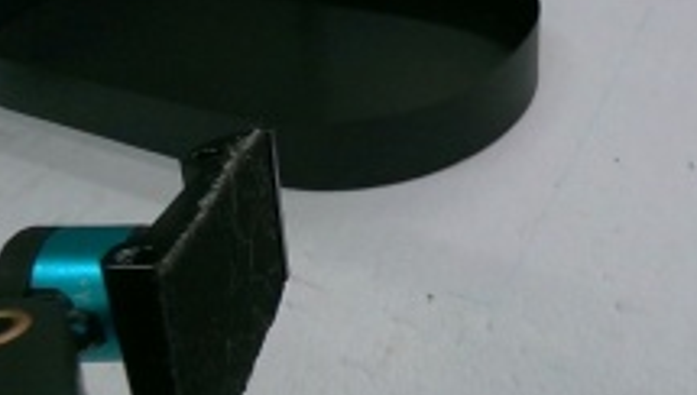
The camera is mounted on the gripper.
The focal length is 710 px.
- I want the one farther from the camera, the surface at <299, 105> or the tray located at <254, 37>.
- The tray located at <254, 37>.
- What distance is the surface at <653, 182> from the camera at? Roughly is fine. Write numbers in words.
- Two hundred thirty millimetres.
- Distance of the surface at <552, 234> from the lens? Roughly is fine. Write numbers in words.
- Two hundred twenty millimetres.
- Find the depth of the surface at <688, 176>. Roughly is fine. Write numbers in words.
- Two hundred twenty-nine millimetres.
- How much distance lies between the tray located at <254, 37> and the surface at <43, 101>, point to point? Roughly is fine. Write numbers in words.
- Ninety-nine millimetres.
- Compare the depth of the surface at <585, 105> and the surface at <669, 250>; which is closer to the camera?
- The surface at <669, 250>.
- What distance separates the surface at <43, 101> from the camera? Roughly is fine. Write numbers in words.
- Three hundred thirteen millimetres.
- Could you tell me how far apart the surface at <653, 182> and the surface at <669, 250> really are? Roughly is fine. Write numbers in words.
- Thirty-four millimetres.
